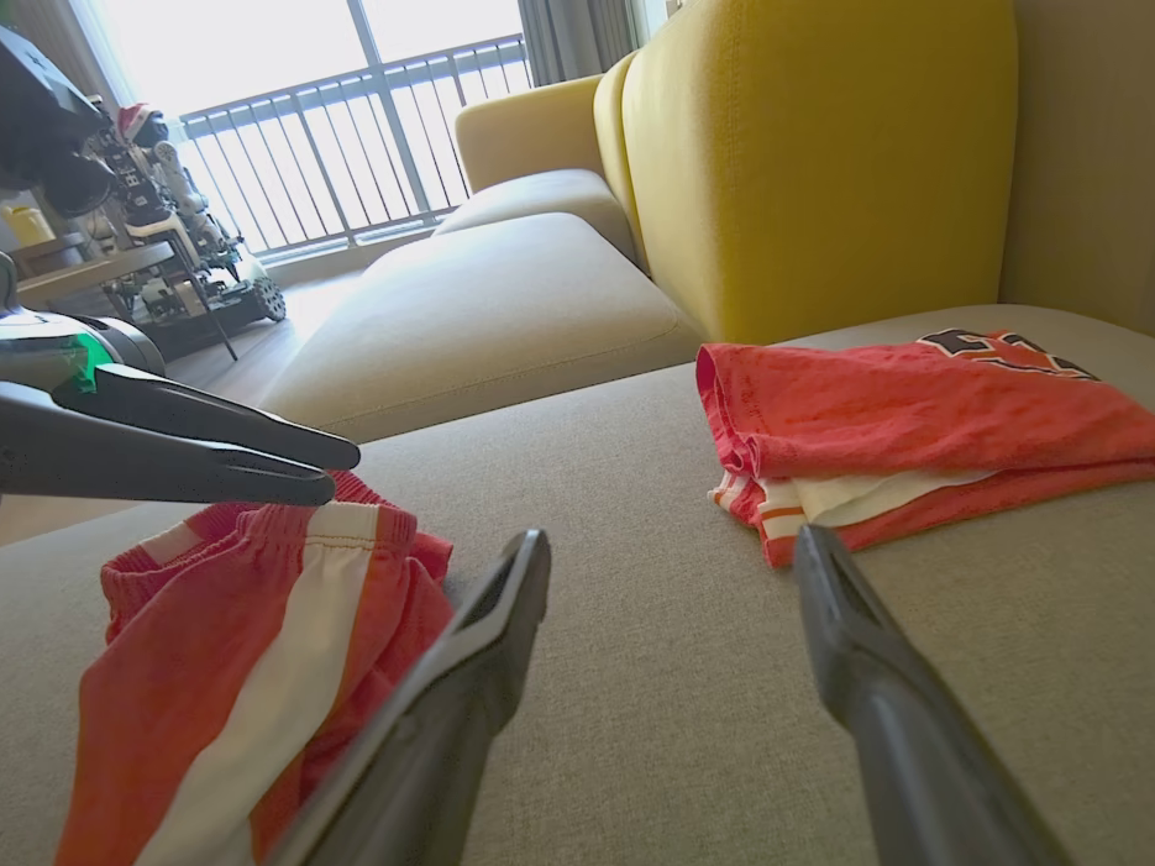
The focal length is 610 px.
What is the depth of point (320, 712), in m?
0.19
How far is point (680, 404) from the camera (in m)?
0.42
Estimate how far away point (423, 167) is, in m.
3.65
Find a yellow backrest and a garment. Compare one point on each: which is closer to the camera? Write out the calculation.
Yellow backrest: at (823, 113), depth ≈ 56.2 cm
Garment: at (883, 440), depth ≈ 28.1 cm
Comparison: 28.1 < 56.2
Closer: garment
